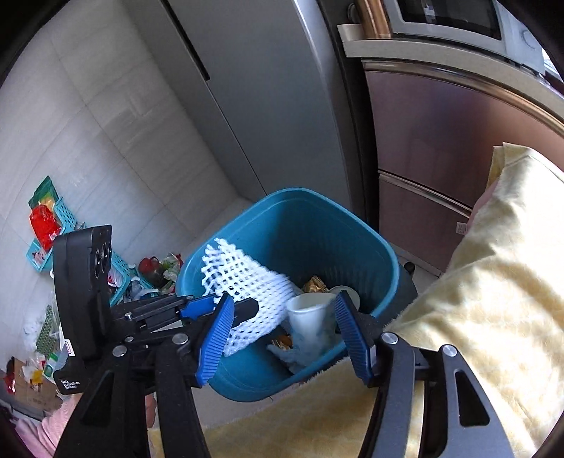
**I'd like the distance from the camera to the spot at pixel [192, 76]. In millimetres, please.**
~614 mm

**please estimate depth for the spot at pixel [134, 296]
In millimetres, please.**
~915 mm

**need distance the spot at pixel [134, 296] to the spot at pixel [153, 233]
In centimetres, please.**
~42.1 cm

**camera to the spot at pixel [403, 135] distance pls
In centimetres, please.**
~40.9 cm

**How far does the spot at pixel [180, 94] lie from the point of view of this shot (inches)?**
~31.7 in

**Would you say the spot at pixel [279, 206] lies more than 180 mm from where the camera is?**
yes

